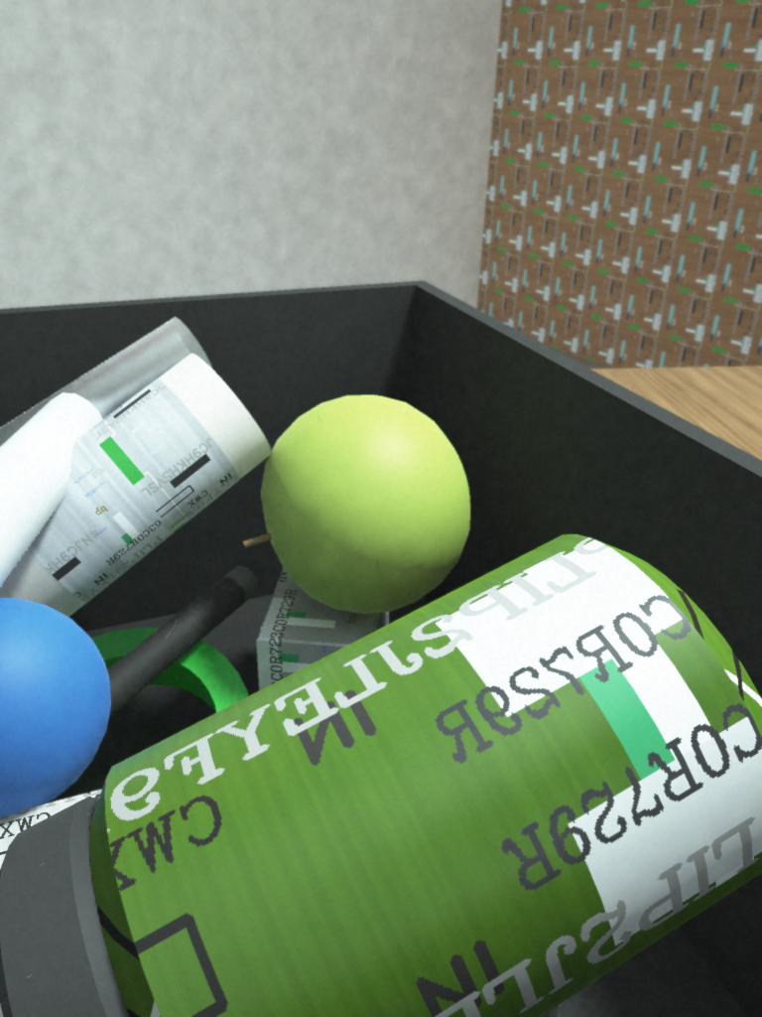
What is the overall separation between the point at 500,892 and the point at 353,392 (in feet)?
1.061

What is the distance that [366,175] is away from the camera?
295.2 centimetres

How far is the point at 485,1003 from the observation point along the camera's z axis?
11.5cm

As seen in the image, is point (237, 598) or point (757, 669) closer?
point (757, 669)

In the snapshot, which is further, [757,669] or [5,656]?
[757,669]

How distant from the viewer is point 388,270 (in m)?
3.190

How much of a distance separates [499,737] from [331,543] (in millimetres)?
156

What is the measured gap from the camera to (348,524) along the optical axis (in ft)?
0.875

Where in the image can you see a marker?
(179, 636)

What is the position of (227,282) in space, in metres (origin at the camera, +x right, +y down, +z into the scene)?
(-0.524, -0.772, 2.753)

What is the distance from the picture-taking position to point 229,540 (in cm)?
42.6

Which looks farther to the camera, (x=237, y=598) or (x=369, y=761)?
(x=237, y=598)

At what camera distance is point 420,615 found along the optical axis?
14.5cm

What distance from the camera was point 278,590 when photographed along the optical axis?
1.075 feet

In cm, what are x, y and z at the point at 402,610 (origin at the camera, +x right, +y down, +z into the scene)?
(1.2, 5.6, 44.2)

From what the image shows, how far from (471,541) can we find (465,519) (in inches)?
3.84

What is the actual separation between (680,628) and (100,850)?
0.310ft

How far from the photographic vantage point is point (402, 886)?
111 mm
